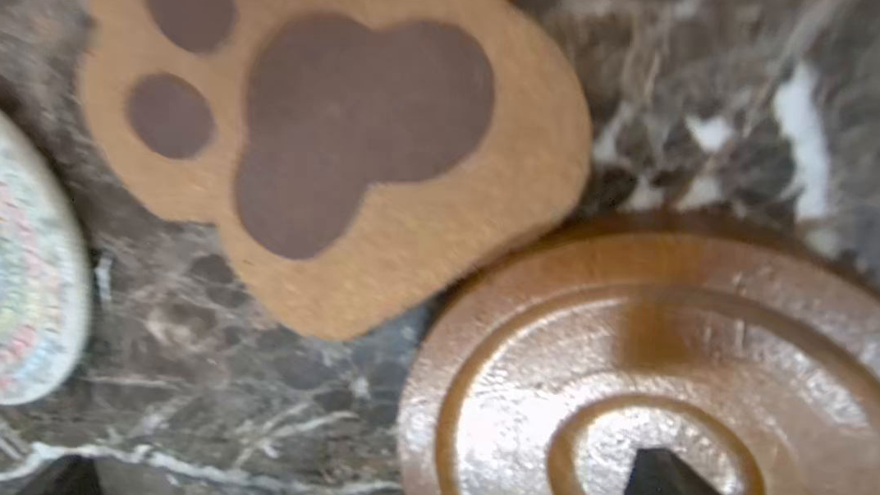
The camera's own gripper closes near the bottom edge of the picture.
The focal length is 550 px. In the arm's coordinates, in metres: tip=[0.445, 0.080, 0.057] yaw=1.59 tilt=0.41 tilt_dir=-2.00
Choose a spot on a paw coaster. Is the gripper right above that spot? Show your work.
Paw coaster: pixel (319, 20)
Spot straight below the gripper: (414, 362)
Gap right in the picture: about -0.023 m
Gap up in the picture: about 0.070 m
Picture right, in the arm's axes = (cos(yaw), sin(yaw)) = (cos(1.59), sin(1.59)) = (-0.019, 1.000)
Picture up, in the arm's axes = (-sin(yaw), cos(yaw)) = (-1.000, -0.019)
Move = gap right * picture right + gap up * picture up = -0.023 * (-0.019, 1.000) + 0.070 * (-1.000, -0.019) = (-0.070, -0.024) m
Target = tip + move = (0.445, 0.080) + (-0.070, -0.024) = (0.375, 0.056) m
Length of the move = sqrt((-0.070)^2 + (-0.024)^2) = 0.074 m
Lined up (within 0.02 m)? 0.074 >= 0.02, so no
